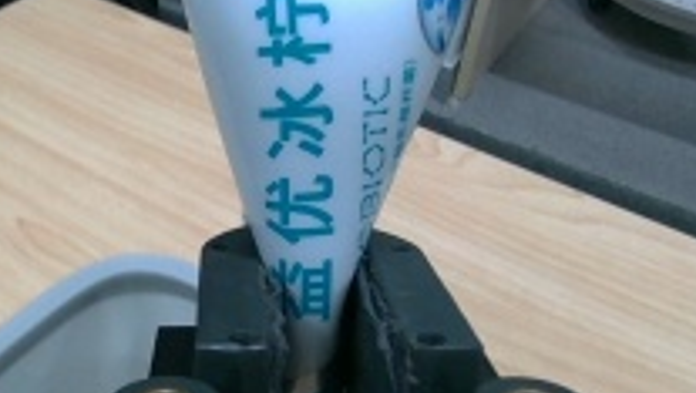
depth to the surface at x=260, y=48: 7.3 cm
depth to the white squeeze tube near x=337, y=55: 7.3 cm
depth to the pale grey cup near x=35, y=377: 15.9 cm
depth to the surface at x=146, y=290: 17.0 cm
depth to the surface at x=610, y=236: 36.5 cm
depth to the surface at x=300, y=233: 8.5 cm
